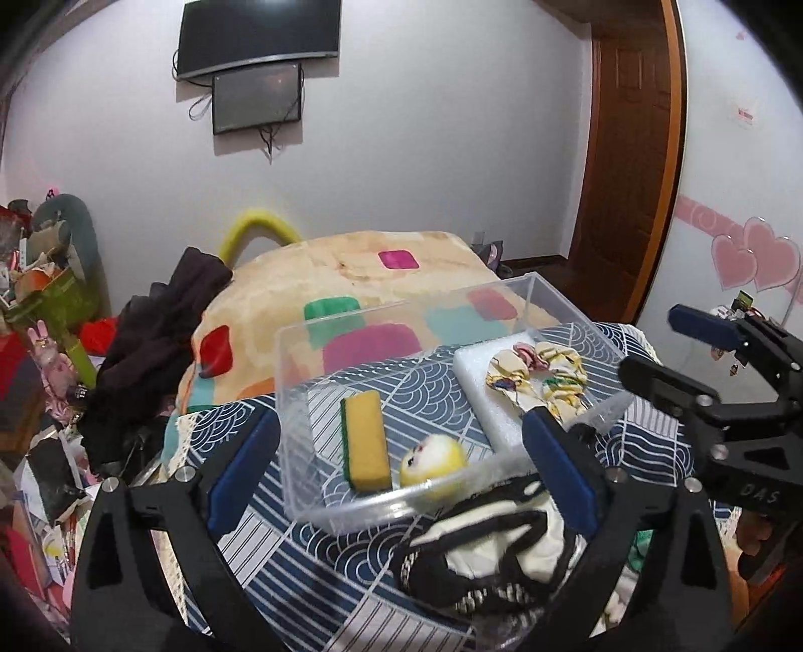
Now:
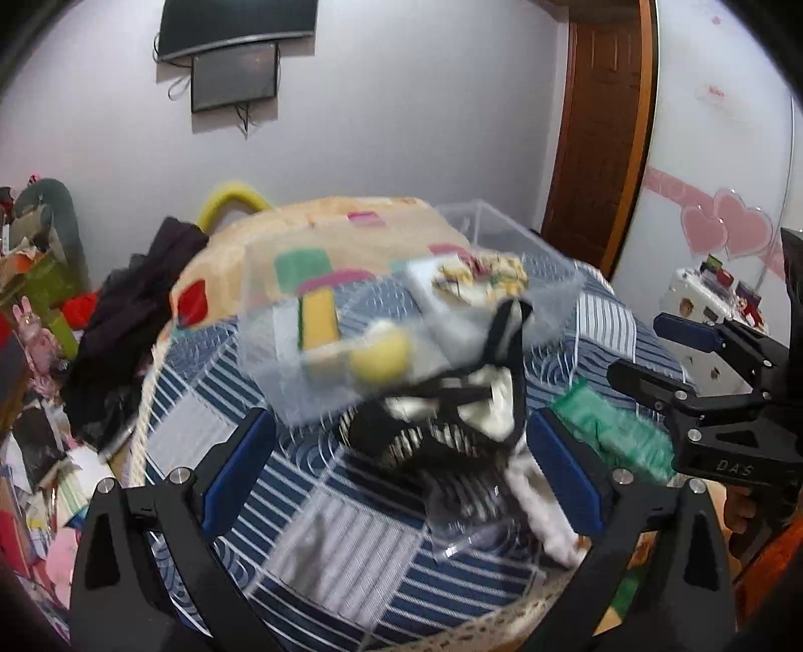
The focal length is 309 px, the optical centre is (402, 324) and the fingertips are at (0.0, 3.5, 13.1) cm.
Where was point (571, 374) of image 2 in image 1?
[617, 467]
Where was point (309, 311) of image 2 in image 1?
[353, 418]
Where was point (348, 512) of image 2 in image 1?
[397, 617]
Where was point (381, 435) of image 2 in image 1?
[445, 591]
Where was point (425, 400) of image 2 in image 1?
[484, 544]
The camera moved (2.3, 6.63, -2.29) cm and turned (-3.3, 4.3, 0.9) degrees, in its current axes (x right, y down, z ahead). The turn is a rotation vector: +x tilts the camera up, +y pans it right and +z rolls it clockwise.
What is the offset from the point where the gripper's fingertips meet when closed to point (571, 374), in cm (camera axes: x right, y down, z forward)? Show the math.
In image 1: (617, 467)
Lens distortion: too large to triangulate
Depth by eye ≈ 24.0 cm
Right of the camera ≈ 14.9 cm
Down from the camera ≈ 4.4 cm
Offset = (right, down, depth) − fingertips = (14.9, 4.4, 24.0) − (0.0, 3.5, 13.1) = (14.9, 0.9, 10.9) cm
Would the fingertips close on that exact spot? no
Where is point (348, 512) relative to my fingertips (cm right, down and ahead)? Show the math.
In image 1: (397, 617)
Lens distortion: too large to triangulate
Depth by eye ≈ 16.3 cm
Right of the camera ≈ -3.3 cm
Down from the camera ≈ 11.6 cm
Offset = (right, down, depth) − fingertips = (-3.3, 11.6, 16.3) − (0.0, 3.5, 13.1) = (-3.3, 8.1, 3.2) cm
Would the fingertips close on that exact spot? no
